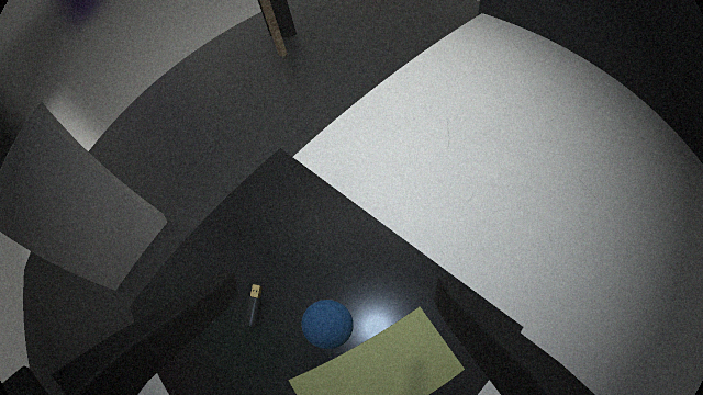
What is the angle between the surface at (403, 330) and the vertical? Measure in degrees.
90 degrees
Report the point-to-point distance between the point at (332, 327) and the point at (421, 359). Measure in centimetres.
6.5 centimetres
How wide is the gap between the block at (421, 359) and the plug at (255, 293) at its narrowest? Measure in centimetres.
6.0 centimetres
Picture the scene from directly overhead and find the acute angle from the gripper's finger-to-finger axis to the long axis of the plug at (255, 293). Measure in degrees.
85 degrees
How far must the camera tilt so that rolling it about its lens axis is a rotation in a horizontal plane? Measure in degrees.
31 degrees
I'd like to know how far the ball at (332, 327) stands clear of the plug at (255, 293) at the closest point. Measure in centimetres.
5.0 centimetres
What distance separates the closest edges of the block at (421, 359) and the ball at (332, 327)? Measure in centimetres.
0.6 centimetres
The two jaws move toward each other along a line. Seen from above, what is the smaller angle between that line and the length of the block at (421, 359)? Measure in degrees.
32 degrees
